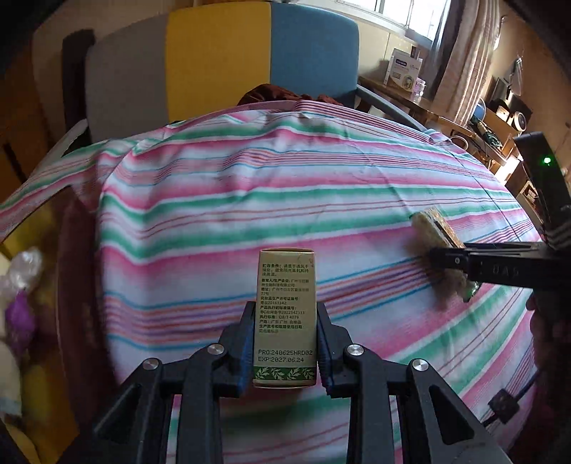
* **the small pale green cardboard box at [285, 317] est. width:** 3 cm
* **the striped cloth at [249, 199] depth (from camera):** 20 cm
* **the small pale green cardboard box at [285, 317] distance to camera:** 10 cm
